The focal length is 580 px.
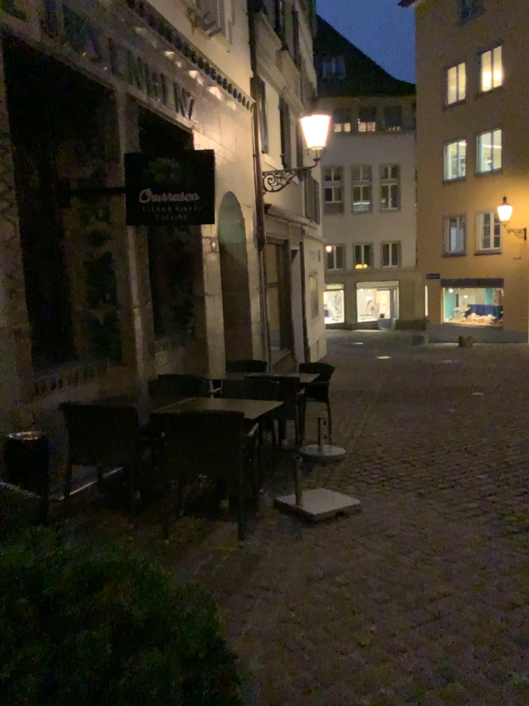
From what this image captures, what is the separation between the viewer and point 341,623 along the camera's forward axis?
2447mm

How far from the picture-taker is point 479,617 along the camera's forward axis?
2438 mm

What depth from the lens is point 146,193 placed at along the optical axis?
191 inches

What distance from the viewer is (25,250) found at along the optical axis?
380 cm

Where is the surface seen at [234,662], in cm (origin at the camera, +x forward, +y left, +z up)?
(136, 7, -74)

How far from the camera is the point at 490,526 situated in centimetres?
344

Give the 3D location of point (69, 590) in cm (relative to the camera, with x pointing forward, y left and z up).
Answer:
(105, 35, -44)

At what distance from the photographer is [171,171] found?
4855 mm

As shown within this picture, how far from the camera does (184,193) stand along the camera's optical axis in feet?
15.9

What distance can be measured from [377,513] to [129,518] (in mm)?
1615

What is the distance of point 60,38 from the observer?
4.27 meters

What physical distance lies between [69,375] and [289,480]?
78.0 inches

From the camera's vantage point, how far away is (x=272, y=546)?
333cm

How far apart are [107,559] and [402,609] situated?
184cm

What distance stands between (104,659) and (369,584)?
7.01ft

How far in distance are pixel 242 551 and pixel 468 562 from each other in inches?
47.4

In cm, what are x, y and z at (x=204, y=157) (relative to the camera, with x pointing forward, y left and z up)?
(493, 51, 160)
